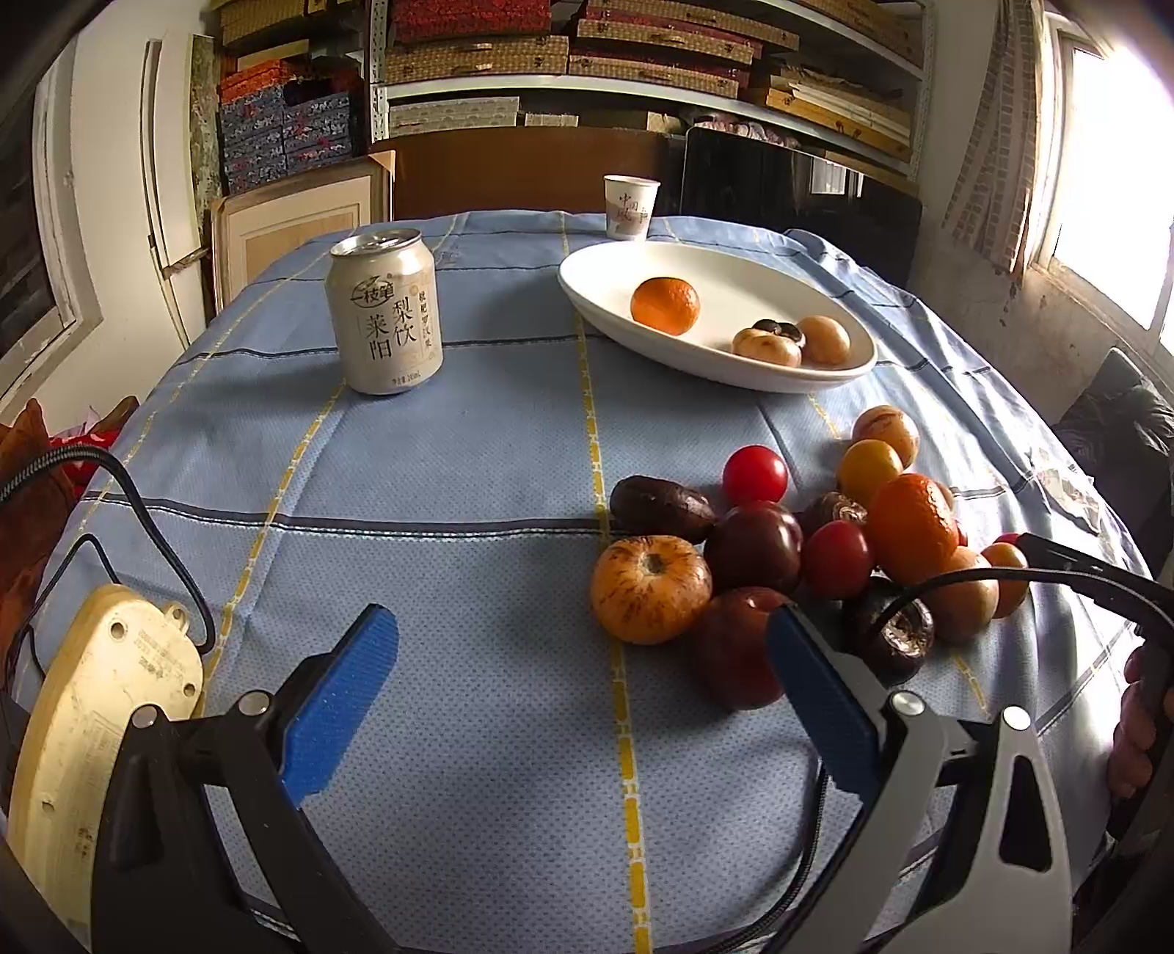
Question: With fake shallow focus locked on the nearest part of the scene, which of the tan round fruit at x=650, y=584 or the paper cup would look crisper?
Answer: the tan round fruit

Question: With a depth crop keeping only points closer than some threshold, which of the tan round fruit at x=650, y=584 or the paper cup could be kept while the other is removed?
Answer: the tan round fruit

